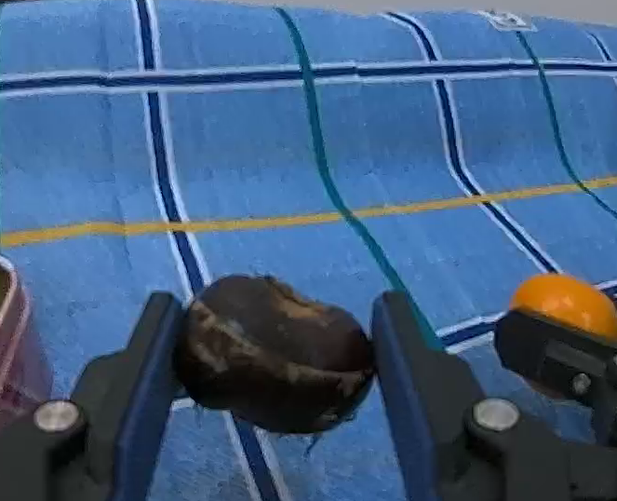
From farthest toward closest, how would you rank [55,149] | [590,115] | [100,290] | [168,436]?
[590,115]
[55,149]
[100,290]
[168,436]

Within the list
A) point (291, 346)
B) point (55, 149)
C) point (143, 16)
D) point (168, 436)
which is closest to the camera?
point (291, 346)

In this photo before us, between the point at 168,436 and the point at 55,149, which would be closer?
the point at 168,436

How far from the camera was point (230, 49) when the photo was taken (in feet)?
0.87

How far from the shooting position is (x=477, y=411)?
0.08m

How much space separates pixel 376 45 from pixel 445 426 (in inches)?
9.79

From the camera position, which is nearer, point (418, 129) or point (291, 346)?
point (291, 346)

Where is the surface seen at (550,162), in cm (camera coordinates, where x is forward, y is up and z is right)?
(31.5, 4.8, 14.5)

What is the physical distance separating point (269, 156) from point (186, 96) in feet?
0.16

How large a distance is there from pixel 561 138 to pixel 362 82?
0.14 metres

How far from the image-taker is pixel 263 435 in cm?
17.0

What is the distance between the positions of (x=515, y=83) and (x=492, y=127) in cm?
3.4

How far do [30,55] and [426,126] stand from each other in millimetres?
206

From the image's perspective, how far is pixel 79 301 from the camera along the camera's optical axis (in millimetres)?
197

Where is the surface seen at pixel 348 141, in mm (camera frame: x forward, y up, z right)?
(281, 54, 20)

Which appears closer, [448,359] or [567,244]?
[448,359]

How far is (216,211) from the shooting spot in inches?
9.67

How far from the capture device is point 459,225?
0.26m

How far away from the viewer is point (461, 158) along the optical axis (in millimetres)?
301

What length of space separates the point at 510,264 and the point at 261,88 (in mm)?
145

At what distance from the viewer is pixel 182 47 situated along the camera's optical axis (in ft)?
0.85

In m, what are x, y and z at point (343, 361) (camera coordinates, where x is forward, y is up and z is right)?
(0.108, -0.021, 0.007)

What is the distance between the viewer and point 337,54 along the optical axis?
0.28 meters
